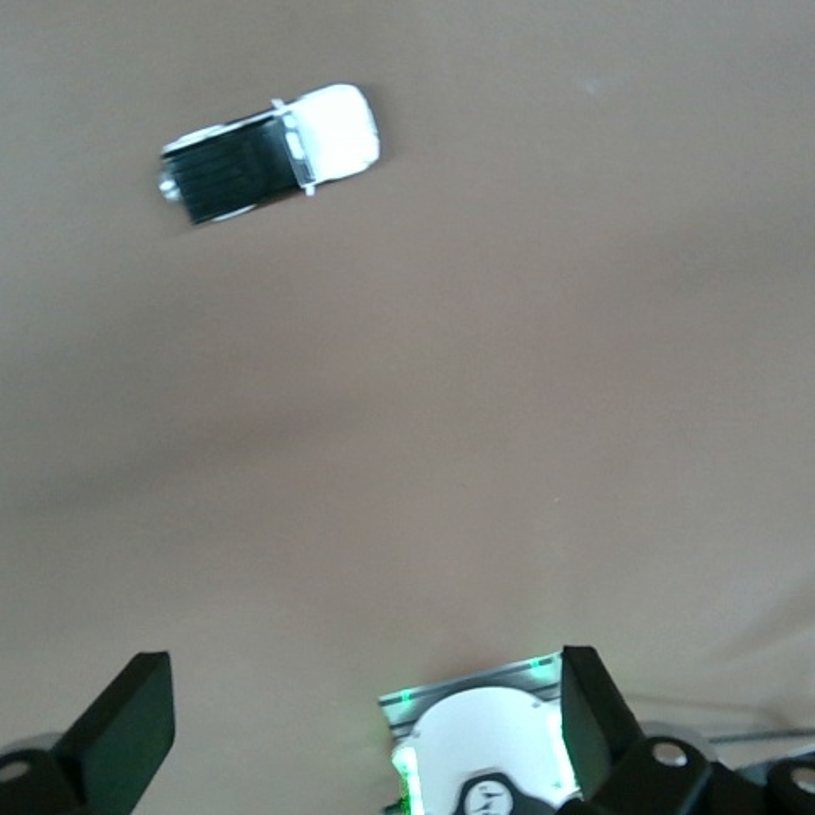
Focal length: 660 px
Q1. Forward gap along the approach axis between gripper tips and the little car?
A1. 259 mm

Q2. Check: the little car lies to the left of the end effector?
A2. Yes

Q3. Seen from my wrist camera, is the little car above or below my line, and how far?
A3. Up 200 mm

